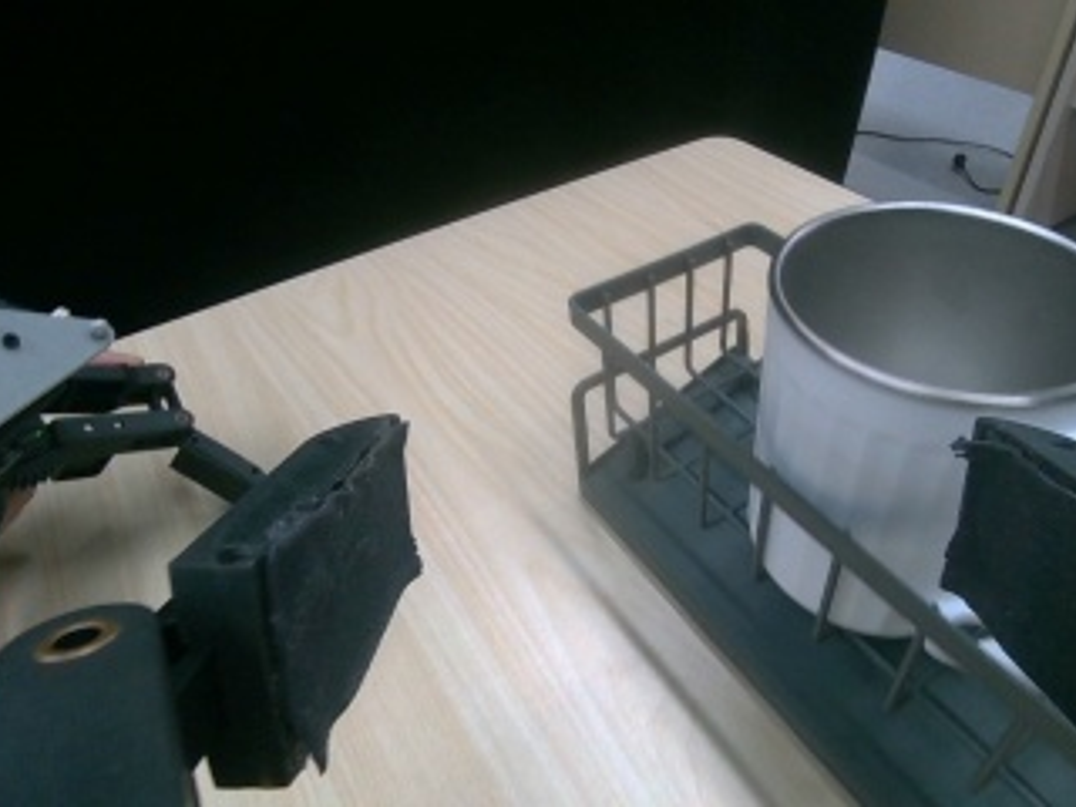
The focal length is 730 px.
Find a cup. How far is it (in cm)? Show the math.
Position in the image: (949, 317)
Edge pixels: (802, 496), (1038, 229)
Apparent size = √((1038 - 802)² + (496 - 229)²) = 356 px
True size ≈ 9.8 cm
Distance = focal length · true size / apparent size = 730 · 9.8 / 356 = 20.1 cm
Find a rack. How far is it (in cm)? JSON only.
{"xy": [933, 731], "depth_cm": 22.4}
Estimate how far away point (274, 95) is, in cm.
86.1
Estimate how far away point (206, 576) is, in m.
0.061
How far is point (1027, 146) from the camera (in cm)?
152.1
